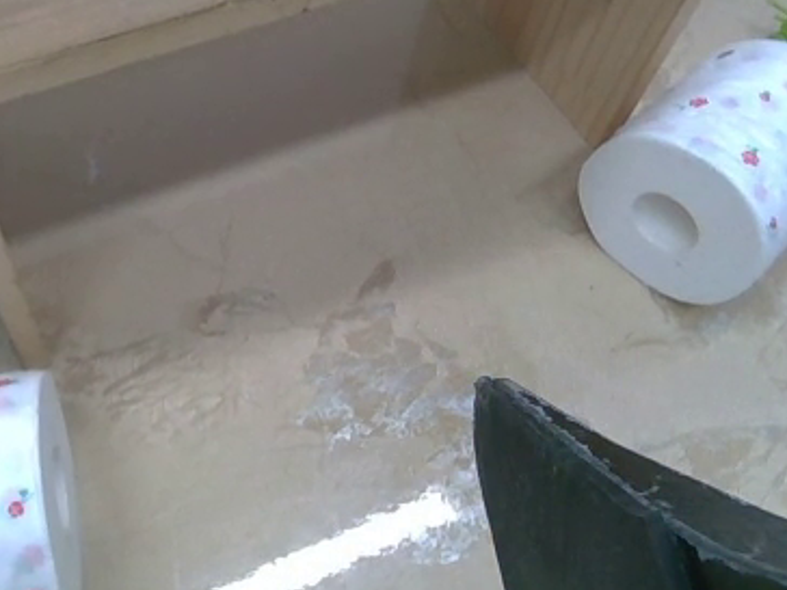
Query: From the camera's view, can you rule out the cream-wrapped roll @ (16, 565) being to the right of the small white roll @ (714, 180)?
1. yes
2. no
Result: 1
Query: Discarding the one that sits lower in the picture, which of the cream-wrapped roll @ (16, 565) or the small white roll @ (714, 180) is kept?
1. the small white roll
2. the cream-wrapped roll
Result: 1
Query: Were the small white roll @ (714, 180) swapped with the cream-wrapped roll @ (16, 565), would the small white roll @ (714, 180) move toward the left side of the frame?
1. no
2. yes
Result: 2
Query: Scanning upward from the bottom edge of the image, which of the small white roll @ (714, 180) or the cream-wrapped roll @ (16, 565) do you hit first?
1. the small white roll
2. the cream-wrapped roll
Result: 2
